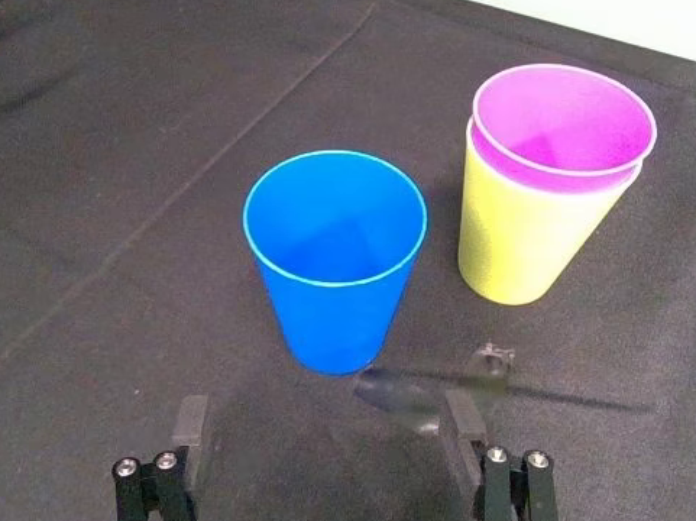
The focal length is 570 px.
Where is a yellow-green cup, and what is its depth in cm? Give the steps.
Location: (525, 243)
Endpoints: (457, 260), (602, 76)
Apparent span = √((602 − 457)² + (260 − 76)²) = 234 px
Physical span ≈ 9.8 cm
Depth = focal length × physical span / apparent span = 570 × 9.8 / 234 = 23.9 cm
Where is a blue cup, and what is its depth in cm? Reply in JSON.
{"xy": [334, 261], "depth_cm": 26.1}
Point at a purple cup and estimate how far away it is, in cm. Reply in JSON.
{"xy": [563, 126], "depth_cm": 24.1}
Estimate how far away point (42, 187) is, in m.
0.34
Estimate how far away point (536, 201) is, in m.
0.20
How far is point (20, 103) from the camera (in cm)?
39.1
